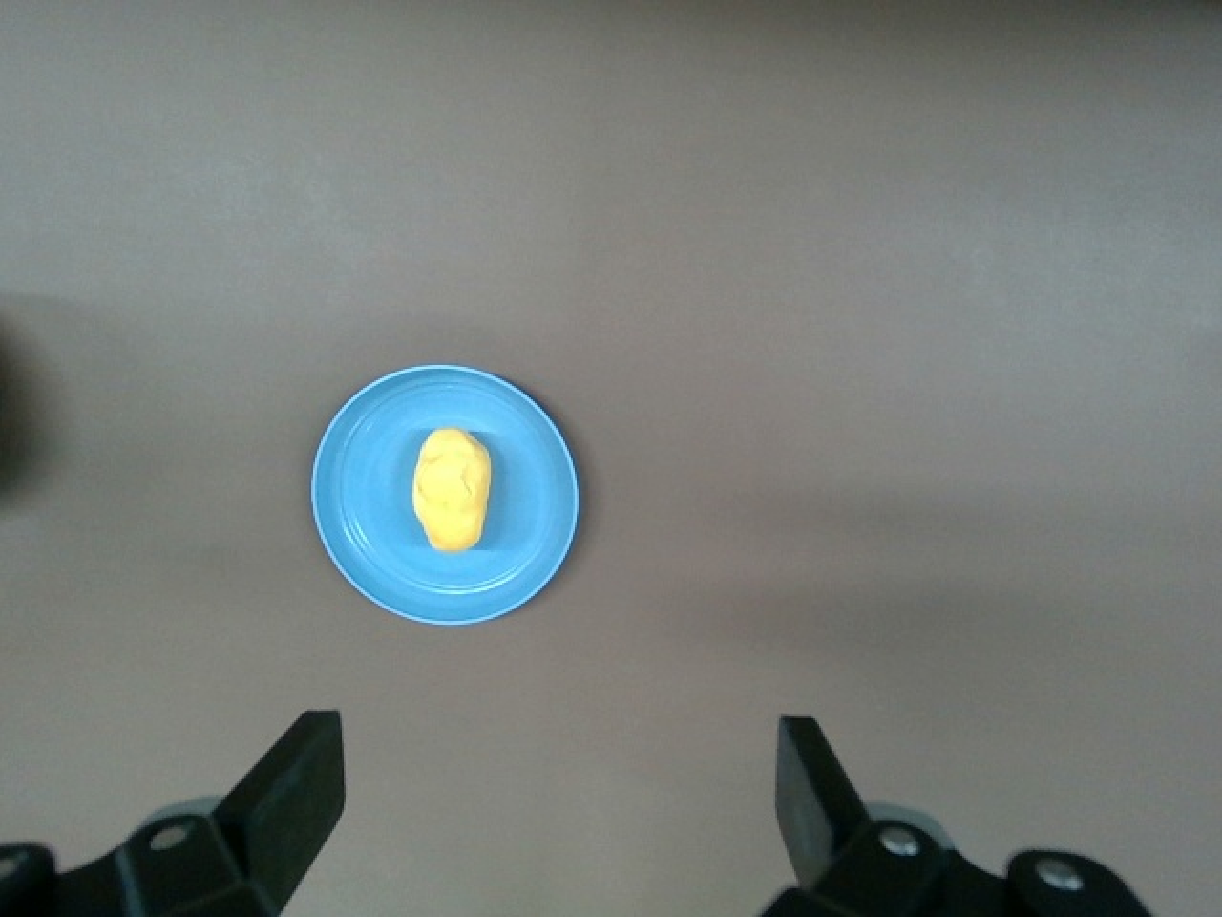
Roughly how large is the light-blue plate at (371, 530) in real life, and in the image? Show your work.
Physical size ≈ 19.9 cm
Edges: (312, 494), (577, 494)
Size in pixels = 577 - 312 = 265 px
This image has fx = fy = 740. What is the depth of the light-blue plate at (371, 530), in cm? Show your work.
Distance = focal length * physical size / size in pixels = 740 * 19.9 / 265 = 55.6 cm
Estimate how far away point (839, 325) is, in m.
0.548
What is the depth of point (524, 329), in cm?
55.1
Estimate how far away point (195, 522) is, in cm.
57.4
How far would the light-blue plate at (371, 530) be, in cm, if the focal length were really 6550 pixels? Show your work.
Distance = focal length * physical size / size in pixels = 6550 * 19.9 / 265 = 491.9 cm
